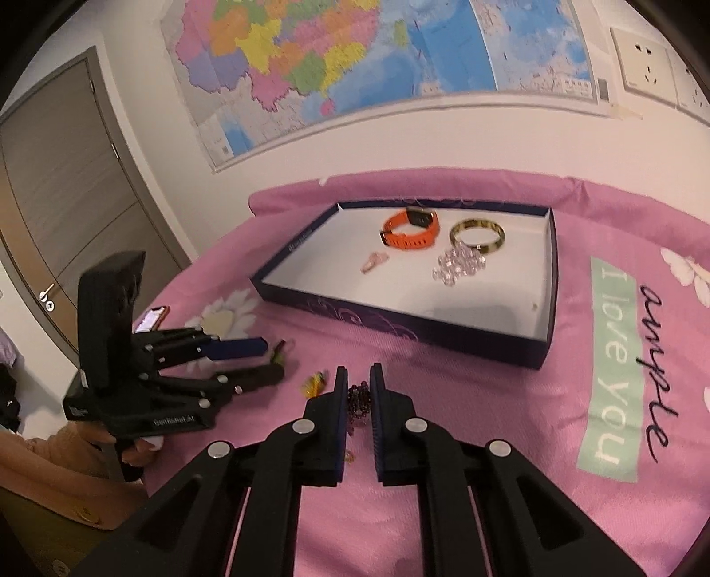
Q1. How much extra distance from the camera does pixel (152, 264) have compared with pixel (199, 120)? Round it.
A1. About 59 cm

Q2. How far does the camera sit from pixel (280, 464)? Round it.
A2. About 6 cm

Q3. Give me the depth of pixel (397, 226). Round it.
A3. About 33 cm

Q4. Would you say pixel (521, 319) sits under 8 cm away from the camera? True or false?
A4. False

Q5. From this vantage point, how far off is pixel (487, 152)? Round it.
A5. About 29 cm

Q6. the depth at pixel (307, 161)? Round it.
A6. About 48 cm

Q7. Distance between pixel (487, 152) and pixel (397, 226) please
Round it.
A7. About 17 cm

